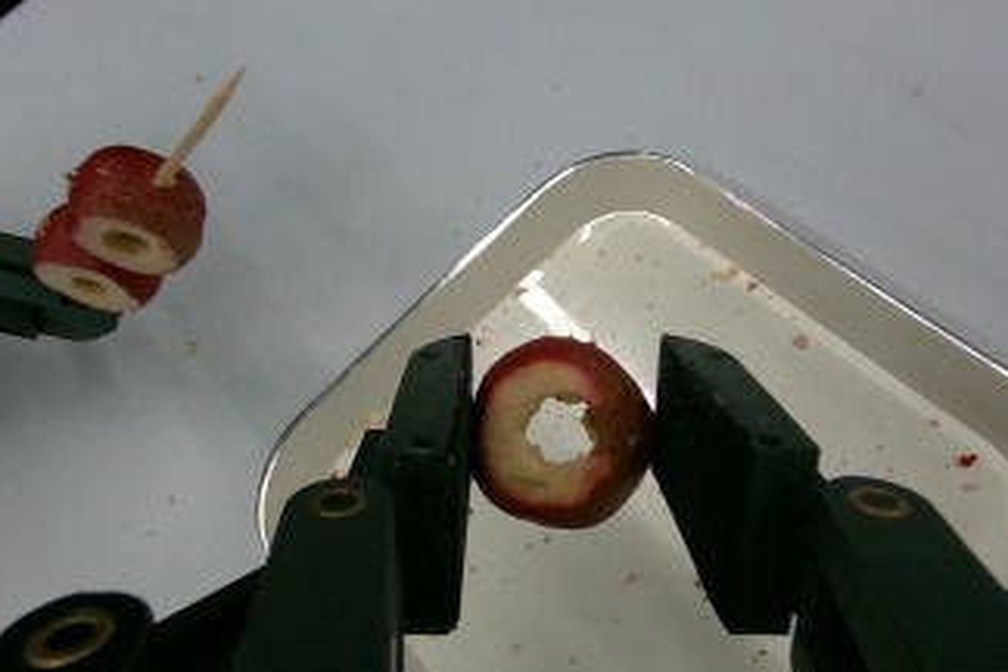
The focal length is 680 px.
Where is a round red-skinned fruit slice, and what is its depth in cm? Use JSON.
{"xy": [558, 493], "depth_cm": 8.3}
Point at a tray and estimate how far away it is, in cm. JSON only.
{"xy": [636, 253], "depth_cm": 19.3}
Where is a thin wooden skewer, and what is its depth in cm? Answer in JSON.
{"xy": [166, 175], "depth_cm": 15.3}
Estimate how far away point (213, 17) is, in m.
0.309
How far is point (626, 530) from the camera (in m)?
0.163
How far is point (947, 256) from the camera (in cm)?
17.0
